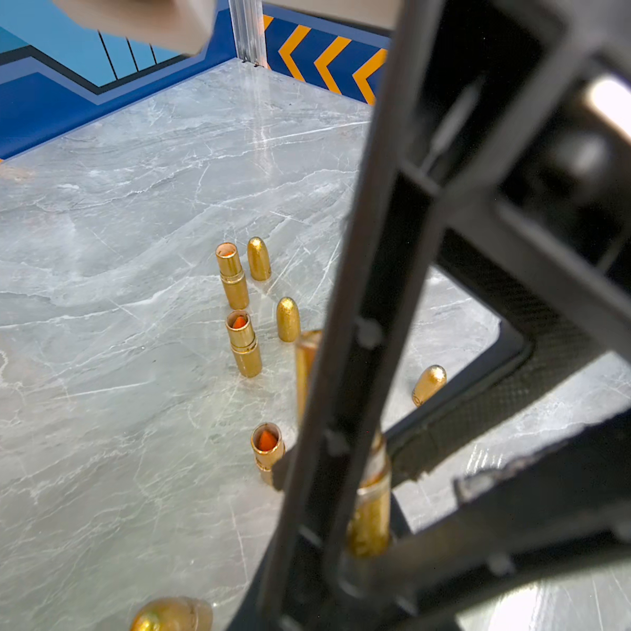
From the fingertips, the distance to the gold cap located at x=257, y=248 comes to 249 millimetres.
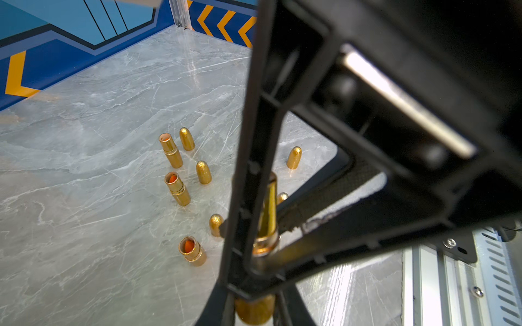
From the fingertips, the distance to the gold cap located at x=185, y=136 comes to 244 millimetres.
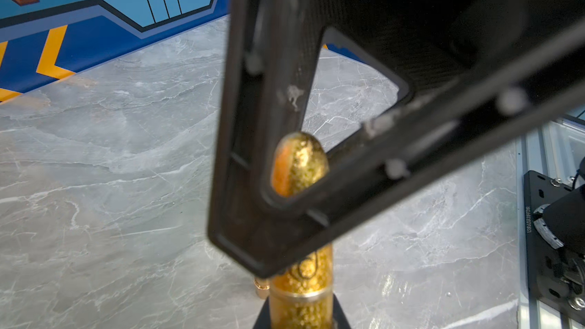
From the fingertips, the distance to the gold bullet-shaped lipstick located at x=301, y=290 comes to 40 millimetres.
